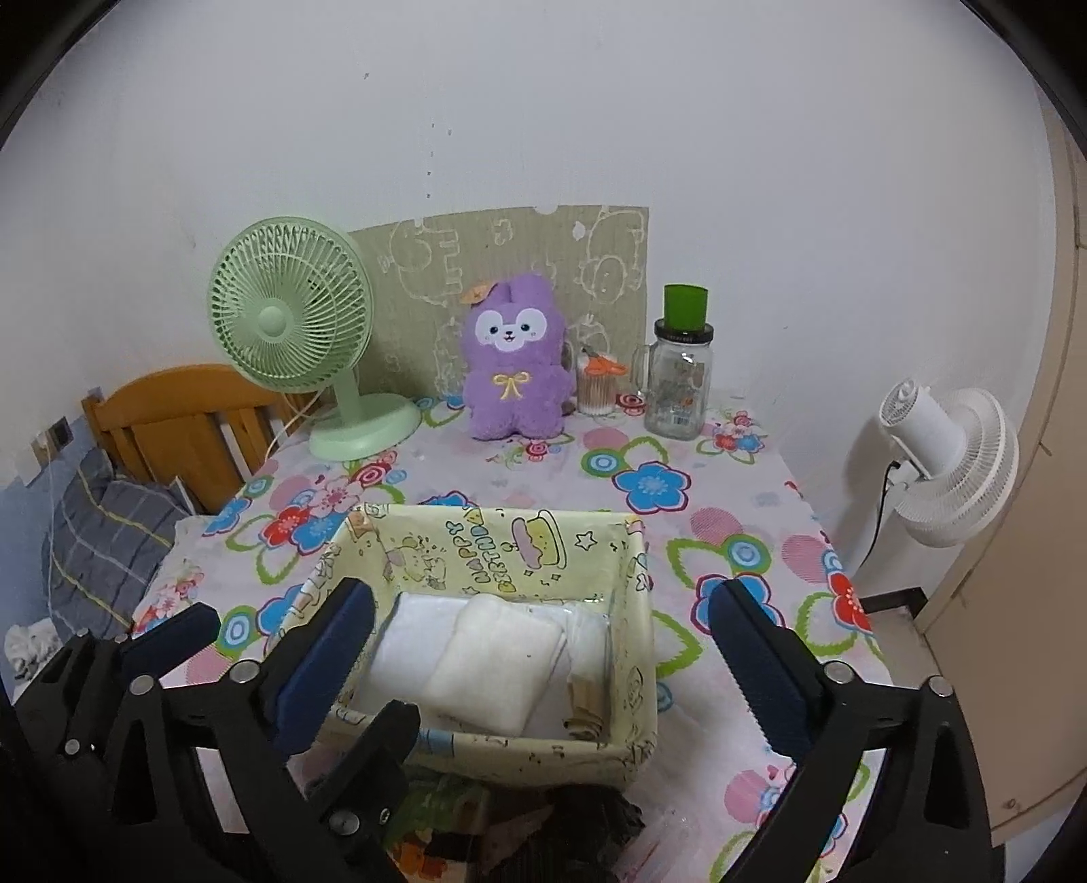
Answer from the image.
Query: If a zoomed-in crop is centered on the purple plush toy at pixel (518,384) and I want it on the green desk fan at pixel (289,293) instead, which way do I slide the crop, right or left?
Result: left
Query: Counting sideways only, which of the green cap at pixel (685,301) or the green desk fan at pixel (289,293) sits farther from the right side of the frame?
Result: the green desk fan
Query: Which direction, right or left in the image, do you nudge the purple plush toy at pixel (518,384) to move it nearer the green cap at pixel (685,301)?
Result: right
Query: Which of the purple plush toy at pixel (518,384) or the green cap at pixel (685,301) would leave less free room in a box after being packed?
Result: the purple plush toy
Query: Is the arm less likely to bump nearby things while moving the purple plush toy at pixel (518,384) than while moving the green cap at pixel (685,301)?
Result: no
